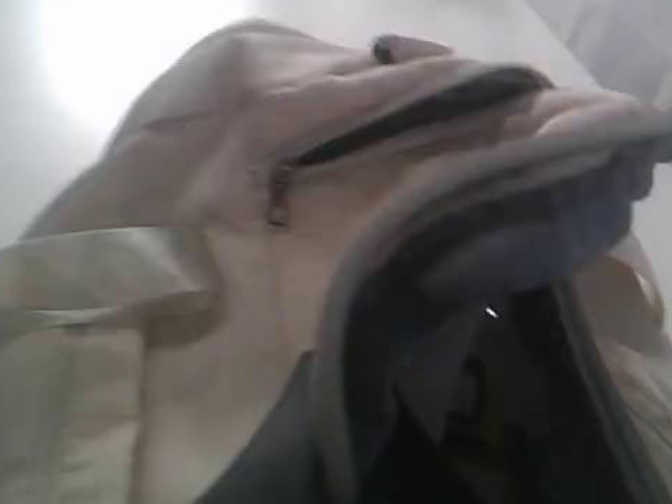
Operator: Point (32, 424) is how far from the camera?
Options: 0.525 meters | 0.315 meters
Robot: 0.315 meters
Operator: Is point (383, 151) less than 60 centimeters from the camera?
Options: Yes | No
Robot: Yes
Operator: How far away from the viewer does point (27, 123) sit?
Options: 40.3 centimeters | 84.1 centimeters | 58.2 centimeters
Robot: 58.2 centimeters
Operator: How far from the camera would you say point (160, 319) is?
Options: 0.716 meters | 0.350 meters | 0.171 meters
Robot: 0.350 meters
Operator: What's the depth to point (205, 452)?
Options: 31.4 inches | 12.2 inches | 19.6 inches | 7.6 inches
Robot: 12.2 inches
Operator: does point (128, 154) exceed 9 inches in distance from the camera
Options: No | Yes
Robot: Yes
